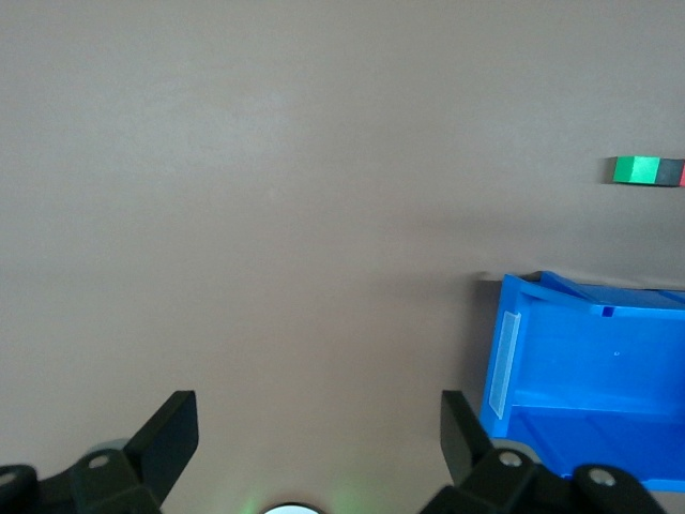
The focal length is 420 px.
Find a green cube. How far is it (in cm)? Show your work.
Position in the image: (634, 170)
Endpoints: (635, 183), (637, 157)
Span in the image = √((637 - 635)² + (183 - 157)²) = 26 px
Physical span ≈ 3.5 cm
Distance from the camera = focal length · physical span / span in the image = 420 · 3.5 / 26 = 56.5 cm
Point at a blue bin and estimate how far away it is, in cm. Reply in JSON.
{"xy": [585, 382], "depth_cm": 65.8}
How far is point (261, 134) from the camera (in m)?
0.572
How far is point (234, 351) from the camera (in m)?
0.645
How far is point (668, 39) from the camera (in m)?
0.540
